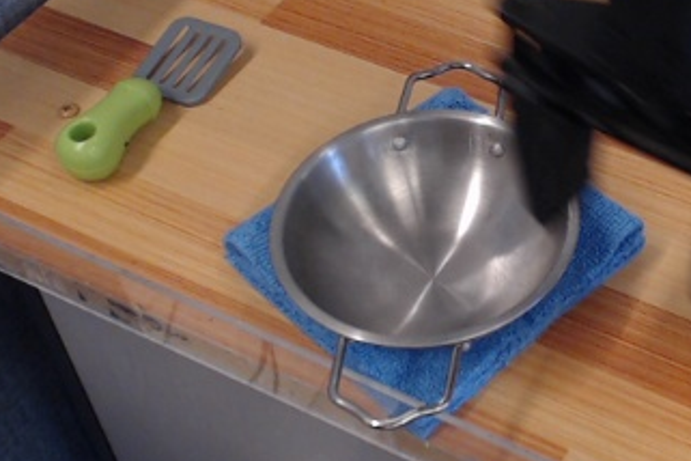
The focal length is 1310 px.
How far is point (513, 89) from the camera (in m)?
0.360
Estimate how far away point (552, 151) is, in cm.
37.1
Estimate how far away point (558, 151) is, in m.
0.375
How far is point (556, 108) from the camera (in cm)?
36.1
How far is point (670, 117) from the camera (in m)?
0.354
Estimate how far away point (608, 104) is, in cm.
35.8
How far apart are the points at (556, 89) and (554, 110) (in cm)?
0.6
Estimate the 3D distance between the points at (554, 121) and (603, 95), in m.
0.016
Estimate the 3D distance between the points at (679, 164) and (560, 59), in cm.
4.4
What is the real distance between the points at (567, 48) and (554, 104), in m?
0.020
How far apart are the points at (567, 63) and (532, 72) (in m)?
0.011
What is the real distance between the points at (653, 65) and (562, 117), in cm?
4.7
